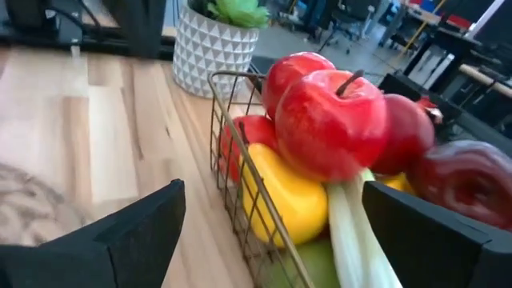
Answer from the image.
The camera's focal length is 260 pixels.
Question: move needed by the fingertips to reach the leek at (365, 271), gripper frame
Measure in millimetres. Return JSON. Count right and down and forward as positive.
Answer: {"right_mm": 49, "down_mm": 58, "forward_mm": 11}

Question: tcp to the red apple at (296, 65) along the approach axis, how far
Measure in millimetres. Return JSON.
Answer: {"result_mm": 153}

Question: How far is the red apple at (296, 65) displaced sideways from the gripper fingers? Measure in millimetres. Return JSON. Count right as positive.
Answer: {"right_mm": 27}

